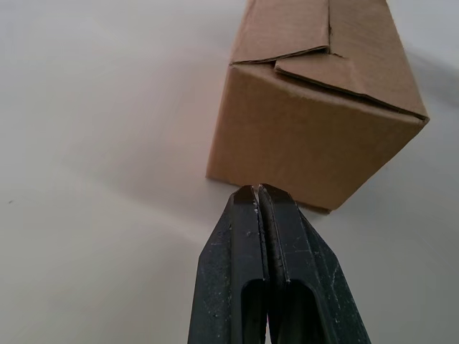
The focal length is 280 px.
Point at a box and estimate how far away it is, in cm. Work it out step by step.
Position in the image: (323, 103)
Opposite edges: (227, 77), (427, 120)
Span in the image = √((427 - 227)² + (120 - 77)²) = 205 px
True span ≈ 7.0 cm
Distance = focal length · true span / span in the image = 280 · 7.0 / 205 = 9.6 cm
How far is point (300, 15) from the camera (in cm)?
11.9
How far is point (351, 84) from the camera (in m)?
0.095
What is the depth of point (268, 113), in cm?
10.1
